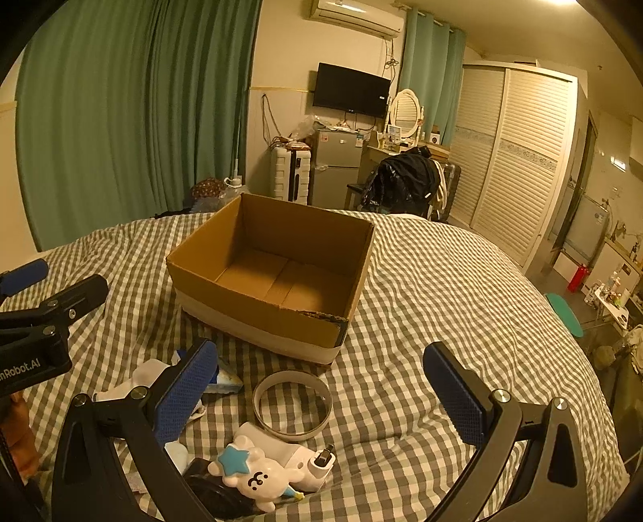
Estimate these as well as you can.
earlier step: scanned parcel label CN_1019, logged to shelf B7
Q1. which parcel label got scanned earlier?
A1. label CN_1019

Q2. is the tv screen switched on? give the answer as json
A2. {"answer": "no"}

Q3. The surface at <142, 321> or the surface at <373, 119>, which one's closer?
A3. The surface at <142, 321>.

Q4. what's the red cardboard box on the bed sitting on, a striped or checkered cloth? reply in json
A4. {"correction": "the cardboard box is brown, not red", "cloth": "checkered"}

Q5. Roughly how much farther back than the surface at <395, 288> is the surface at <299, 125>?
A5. 1544 mm.

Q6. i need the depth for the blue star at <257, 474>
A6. 144 mm.

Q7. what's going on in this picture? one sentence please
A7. black gripper jaws reach over a checkered cloth holding an open cardboard box, a roll of tape and a few small items, in a room with green curtains, a tv and a white louvered wardrobe.

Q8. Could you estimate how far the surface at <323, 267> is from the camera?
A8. 427 mm.

